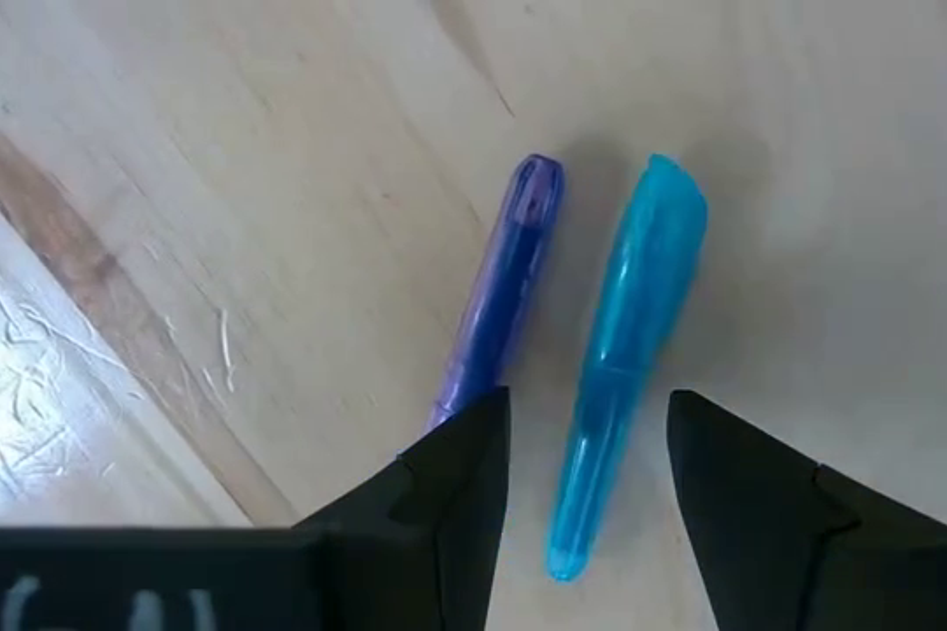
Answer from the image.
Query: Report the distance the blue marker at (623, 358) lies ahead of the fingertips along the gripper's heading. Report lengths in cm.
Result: 0.7
